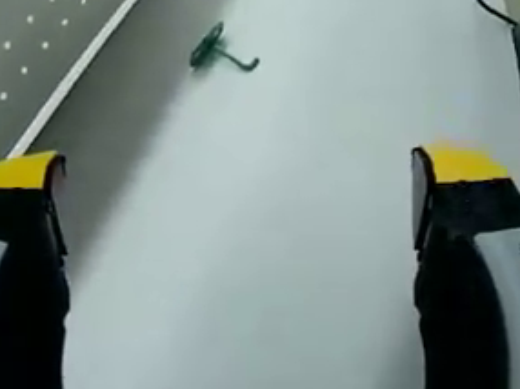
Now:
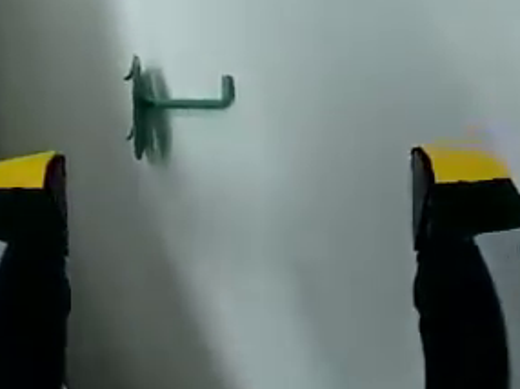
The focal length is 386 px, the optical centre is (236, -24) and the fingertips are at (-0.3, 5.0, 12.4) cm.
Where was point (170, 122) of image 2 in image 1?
[217, 61]
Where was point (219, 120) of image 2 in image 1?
[240, 73]
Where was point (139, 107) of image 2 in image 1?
[207, 45]
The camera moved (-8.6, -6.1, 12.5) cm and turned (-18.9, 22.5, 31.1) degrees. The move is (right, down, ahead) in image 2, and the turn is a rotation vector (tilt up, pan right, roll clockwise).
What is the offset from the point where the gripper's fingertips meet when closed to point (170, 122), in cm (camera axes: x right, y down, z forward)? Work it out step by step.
In image 1: (217, 61)
Lens distortion: small
With the camera's turn undone = (217, 61) rotated by (18.9, -22.5, -31.1) degrees = (79, -21)
Disparity in y = -21 - 122 = -143 px
Pixels from centre = -21 - (-24) = 3 px
Depth = (focal length * move down - pixels from centre * move ahead) / disparity = (386 * (-6.1) - 3 * 12.5) / (-143) = (-2354.6 - 37.5) / (-143) = -2392.1 / (-143) = 16.7 cm
Right of the camera ≈ -3.0 cm
Down from the camera ≈ 6.7 cm
From the fingertips = (right, down, depth) - fingertips = (-3.0, 6.7, 16.7) - (-0.3, 5.0, 12.4) = (-2.7, 1.7, 4.3) cm
Would the fingertips close on that exact spot? no
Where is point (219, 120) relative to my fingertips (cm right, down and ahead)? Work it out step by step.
In image 1: (240, 73)
Lens distortion: small
With the camera's turn undone = (240, 73) rotated by (18.9, -22.5, -31.1) degrees = (107, -24)
Disparity in y = -24 - 120 = -144 px
Pixels from centre = -24 - (-24) = 0 px
Depth = (focal length * move down - pixels from centre * move ahead) / disparity = (386 * (-6.1) - 0 * 12.5) / (-144) = (-2354.6 - 0) / (-144) = -2354.6 / (-144) = 16.4 cm
Right of the camera ≈ -0.8 cm
Down from the camera ≈ 6.4 cm
From the fingertips = (right, down, depth) - fingertips = (-0.8, 6.4, 16.4) - (-0.3, 5.0, 12.4) = (-0.5, 1.4, 4.0) cm
Would the fingertips close on that exact spot? no
